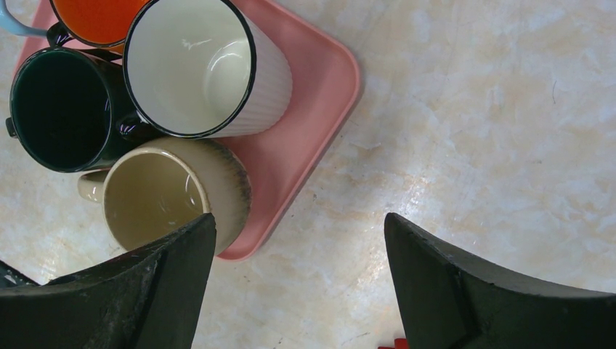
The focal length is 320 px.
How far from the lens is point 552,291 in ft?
0.205

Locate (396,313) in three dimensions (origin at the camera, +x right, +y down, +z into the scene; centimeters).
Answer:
(8.0, 12.4, 28.4)

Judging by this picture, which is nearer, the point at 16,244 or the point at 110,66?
the point at 110,66

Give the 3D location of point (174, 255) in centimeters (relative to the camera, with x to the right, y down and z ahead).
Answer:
(-4.2, 2.5, 9.9)

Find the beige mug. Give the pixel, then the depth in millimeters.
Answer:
(163,200), 256 millimeters

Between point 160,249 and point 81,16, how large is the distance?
0.707 ft

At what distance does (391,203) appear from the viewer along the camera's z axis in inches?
10.69

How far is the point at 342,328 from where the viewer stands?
0.296 metres

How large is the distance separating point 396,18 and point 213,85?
0.553 ft

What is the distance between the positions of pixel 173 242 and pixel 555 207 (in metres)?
0.280

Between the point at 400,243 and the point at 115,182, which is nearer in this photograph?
the point at 400,243

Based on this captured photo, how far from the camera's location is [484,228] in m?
0.259

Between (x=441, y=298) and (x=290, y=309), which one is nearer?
(x=441, y=298)

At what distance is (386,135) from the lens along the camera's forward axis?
0.870 feet

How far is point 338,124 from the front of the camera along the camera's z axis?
10.42 inches

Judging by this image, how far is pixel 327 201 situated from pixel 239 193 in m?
0.084

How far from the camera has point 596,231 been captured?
0.796 feet

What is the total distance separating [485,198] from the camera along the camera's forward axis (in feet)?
0.839
